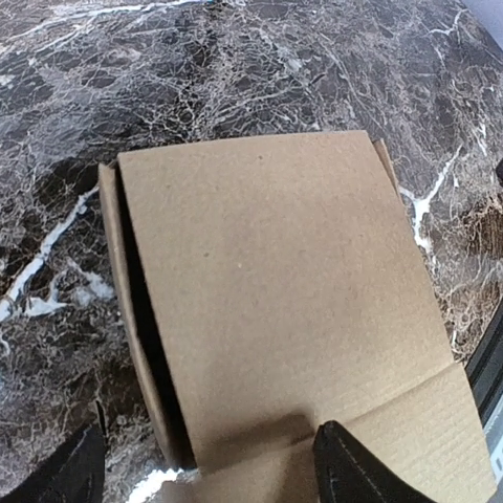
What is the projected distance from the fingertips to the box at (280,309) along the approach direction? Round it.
1 in

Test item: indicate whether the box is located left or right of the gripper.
right

